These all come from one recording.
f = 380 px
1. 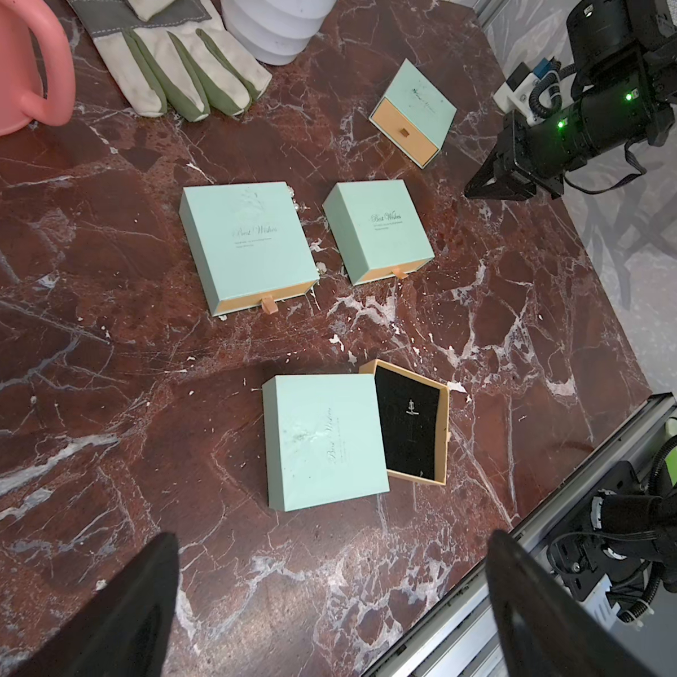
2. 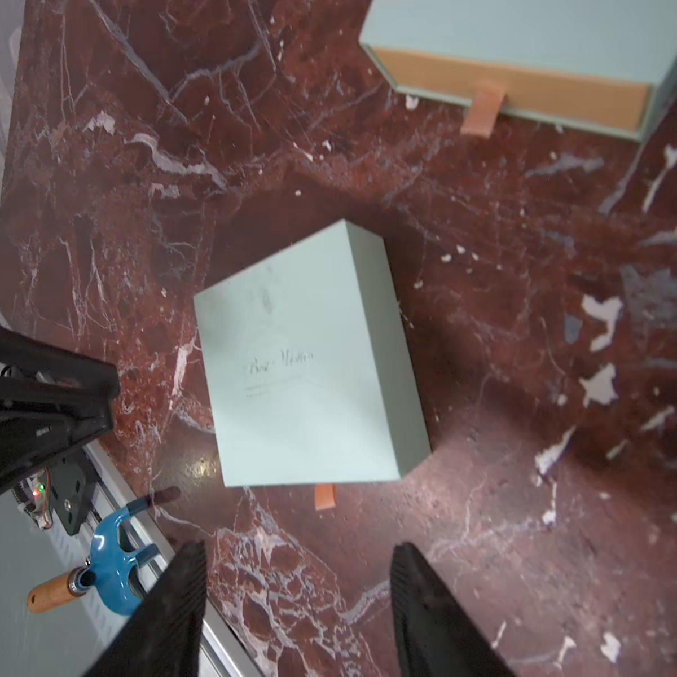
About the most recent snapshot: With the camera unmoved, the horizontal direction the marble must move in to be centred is left.
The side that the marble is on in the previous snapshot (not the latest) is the left.
